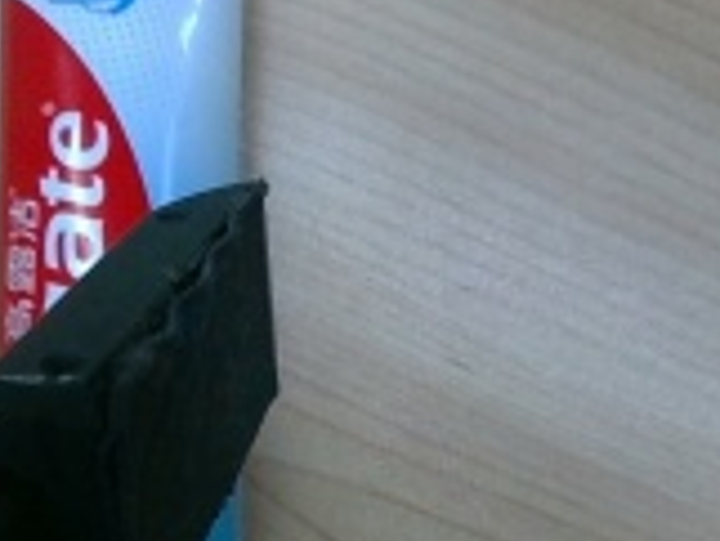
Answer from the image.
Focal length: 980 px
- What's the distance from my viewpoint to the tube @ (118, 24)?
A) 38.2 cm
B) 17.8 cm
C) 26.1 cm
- B
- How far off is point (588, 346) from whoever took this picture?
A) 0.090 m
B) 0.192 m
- B
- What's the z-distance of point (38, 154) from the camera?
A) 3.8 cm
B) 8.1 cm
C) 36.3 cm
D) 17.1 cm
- D
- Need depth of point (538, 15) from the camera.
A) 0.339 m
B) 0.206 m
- B
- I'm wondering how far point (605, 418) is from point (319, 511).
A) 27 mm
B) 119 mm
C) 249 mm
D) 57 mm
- D
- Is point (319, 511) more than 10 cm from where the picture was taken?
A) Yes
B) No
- A
